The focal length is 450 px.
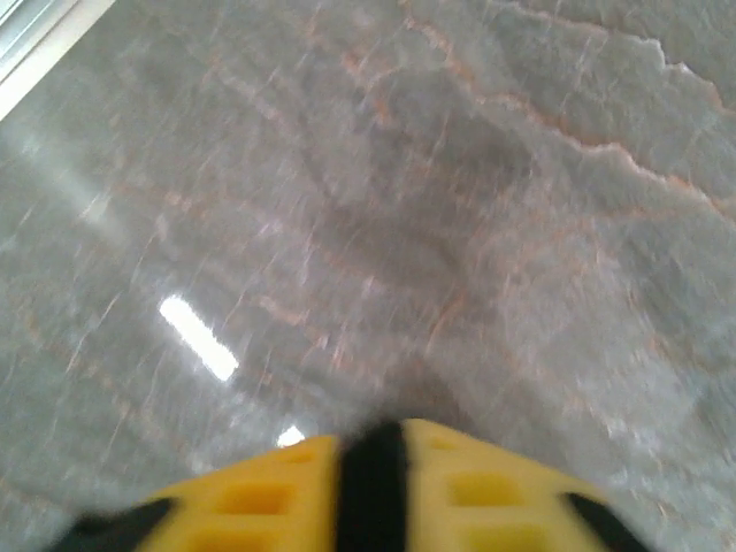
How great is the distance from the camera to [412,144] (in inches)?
4.26

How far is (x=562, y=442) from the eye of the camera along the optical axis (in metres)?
0.13

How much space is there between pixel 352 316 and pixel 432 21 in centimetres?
7.4

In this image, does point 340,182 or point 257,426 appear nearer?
point 340,182

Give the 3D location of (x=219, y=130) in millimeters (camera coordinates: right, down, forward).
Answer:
(-35, -36, 111)

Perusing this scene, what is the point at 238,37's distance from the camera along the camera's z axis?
0.10 m

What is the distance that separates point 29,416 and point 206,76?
0.402ft

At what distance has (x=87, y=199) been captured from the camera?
120 mm

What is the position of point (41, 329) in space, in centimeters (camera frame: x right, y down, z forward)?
(-9.6, 1.6, 13.4)

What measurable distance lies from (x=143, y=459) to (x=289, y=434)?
0.05 metres

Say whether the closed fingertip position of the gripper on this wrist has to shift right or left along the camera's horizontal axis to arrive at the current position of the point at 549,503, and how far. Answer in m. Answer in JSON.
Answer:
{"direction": "right", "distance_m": 0.024}

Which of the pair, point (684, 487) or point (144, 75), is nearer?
point (144, 75)

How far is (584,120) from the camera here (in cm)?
10.3

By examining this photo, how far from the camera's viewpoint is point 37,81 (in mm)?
111

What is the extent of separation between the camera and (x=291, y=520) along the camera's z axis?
5.9 centimetres

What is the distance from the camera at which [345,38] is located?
10.2 centimetres

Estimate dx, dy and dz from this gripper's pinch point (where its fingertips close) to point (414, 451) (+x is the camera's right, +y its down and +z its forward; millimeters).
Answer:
(8, -4, -14)

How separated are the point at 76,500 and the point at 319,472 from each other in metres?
0.13

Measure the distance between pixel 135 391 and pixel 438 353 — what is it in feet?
0.30

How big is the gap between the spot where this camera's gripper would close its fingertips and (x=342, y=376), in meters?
0.04

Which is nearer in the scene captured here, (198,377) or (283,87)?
(283,87)

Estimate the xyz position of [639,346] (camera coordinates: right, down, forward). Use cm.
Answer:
(7.4, 1.8, 11.9)

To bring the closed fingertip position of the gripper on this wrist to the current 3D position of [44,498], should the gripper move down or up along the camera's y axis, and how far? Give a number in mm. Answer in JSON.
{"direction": "down", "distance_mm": 42}

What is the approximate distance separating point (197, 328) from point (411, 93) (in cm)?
8.5

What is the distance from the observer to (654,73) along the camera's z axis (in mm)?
99
